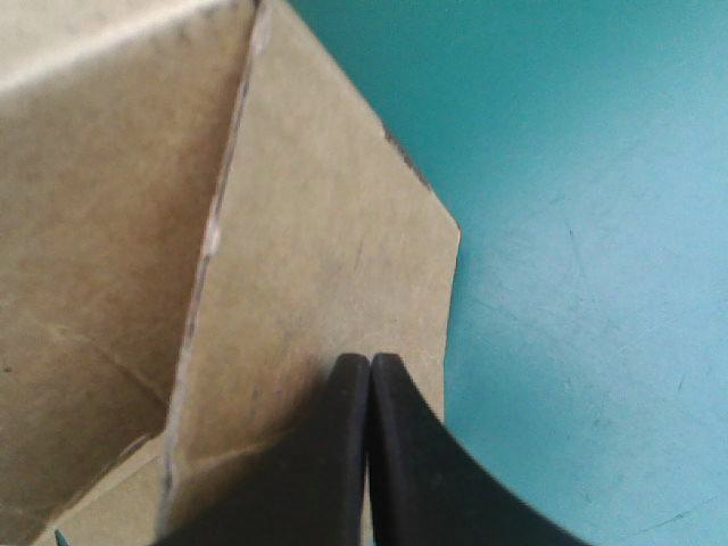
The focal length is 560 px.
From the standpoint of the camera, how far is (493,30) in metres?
0.31

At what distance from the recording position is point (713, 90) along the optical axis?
27.3cm

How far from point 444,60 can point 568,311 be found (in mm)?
149

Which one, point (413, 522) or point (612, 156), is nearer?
point (413, 522)

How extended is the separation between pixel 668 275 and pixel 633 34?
124mm

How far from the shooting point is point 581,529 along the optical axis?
24.9cm

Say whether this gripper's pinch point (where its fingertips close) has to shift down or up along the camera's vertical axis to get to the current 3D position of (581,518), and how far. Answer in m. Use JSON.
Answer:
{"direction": "down", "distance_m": 0.087}

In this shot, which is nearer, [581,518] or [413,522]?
[413,522]

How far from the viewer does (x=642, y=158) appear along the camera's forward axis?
27.5 centimetres

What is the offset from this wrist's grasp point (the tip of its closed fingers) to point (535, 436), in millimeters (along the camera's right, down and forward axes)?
(78, 56, 139)

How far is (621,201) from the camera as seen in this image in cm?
27.3

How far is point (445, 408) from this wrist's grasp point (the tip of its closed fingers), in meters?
0.16

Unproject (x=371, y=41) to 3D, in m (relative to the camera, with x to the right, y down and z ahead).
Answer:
(0.005, -0.118, 0.325)

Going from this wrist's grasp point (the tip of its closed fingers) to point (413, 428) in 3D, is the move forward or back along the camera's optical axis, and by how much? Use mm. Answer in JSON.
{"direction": "back", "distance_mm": 34}

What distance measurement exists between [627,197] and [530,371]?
0.10 m

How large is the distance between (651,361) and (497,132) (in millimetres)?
133

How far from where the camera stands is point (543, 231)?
11.02 inches

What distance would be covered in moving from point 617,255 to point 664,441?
0.278 ft

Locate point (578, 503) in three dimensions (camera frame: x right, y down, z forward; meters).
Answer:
(0.096, 0.114, 0.251)

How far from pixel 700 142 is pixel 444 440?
0.819 feet

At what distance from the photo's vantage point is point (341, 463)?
7.8 centimetres

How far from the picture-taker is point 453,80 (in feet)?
1.01

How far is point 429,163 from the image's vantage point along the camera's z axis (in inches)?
11.86

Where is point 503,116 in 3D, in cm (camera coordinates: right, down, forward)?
(7.4, -6.8, 29.7)

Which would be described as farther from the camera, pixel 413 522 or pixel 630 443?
pixel 630 443
